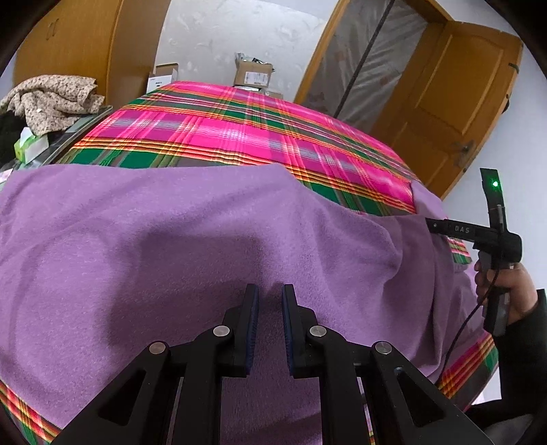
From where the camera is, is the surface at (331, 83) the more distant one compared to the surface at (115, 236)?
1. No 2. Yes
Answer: 2. Yes
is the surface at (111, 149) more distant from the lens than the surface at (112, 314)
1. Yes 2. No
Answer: 1. Yes
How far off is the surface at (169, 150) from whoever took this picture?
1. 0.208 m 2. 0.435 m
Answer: 1. 0.208 m
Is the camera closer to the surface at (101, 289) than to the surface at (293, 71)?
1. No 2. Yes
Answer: 2. Yes
